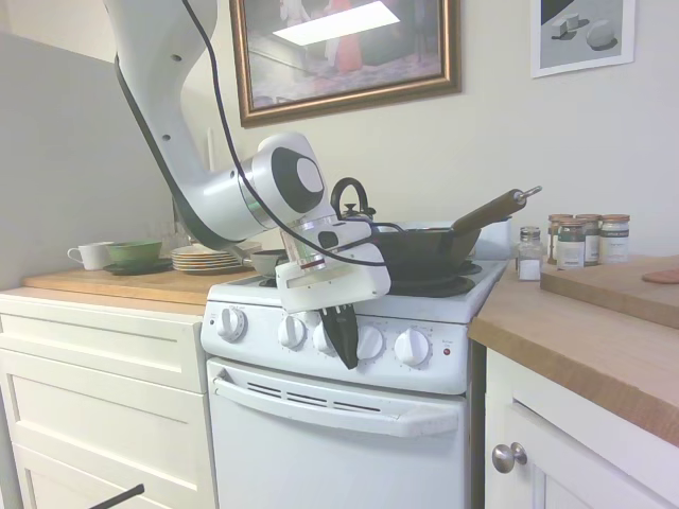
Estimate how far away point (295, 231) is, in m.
0.582
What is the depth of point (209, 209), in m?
0.511
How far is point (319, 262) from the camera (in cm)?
59.2
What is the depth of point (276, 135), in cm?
57.9
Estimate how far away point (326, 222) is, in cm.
58.7
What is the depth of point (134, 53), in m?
0.430
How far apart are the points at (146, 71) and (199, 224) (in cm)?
17.5
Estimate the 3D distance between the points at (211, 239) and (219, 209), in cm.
4.6
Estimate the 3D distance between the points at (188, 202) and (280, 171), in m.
0.125
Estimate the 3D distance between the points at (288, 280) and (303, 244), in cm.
10.0
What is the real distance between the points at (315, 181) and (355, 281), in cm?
14.1
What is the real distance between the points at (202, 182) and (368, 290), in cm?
24.9
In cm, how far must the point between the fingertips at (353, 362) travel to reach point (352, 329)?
5.2
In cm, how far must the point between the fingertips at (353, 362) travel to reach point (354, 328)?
5.3
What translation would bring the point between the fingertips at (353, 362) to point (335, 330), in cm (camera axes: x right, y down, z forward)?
-2.7, -4.9, -0.7
